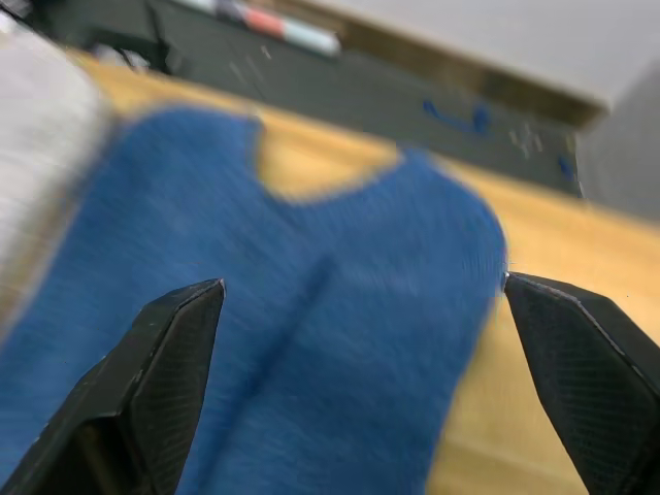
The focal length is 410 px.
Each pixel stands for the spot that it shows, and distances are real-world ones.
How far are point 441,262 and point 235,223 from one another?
0.084 metres

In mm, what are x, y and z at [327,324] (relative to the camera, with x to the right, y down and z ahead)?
(-1, 28, 141)

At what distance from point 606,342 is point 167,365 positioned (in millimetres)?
75

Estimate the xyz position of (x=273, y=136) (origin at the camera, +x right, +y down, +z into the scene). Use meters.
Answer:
(-0.027, -0.050, 0.188)

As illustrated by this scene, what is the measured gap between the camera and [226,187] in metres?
0.164

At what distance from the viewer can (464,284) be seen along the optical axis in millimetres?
161

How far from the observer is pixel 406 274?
15.6 centimetres

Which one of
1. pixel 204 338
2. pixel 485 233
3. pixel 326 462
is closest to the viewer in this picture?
pixel 204 338

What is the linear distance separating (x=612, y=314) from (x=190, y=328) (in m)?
0.080

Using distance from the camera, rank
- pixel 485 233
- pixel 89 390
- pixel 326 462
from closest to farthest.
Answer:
pixel 89 390, pixel 326 462, pixel 485 233

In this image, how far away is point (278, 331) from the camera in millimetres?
139

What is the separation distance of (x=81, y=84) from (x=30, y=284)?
0.092 metres

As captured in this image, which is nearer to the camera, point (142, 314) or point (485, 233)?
point (142, 314)

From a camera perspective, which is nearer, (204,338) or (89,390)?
(89,390)

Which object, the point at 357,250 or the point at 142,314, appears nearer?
the point at 142,314

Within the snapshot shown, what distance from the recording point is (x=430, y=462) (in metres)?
0.130

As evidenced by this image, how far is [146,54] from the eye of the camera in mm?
846

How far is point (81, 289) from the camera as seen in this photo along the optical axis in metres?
0.146

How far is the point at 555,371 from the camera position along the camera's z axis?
8.2 cm

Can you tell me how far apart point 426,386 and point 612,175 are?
3.013ft

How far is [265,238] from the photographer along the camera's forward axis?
15.6cm

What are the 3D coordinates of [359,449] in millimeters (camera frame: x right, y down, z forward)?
(9, 66, 129)

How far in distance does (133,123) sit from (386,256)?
0.127 meters
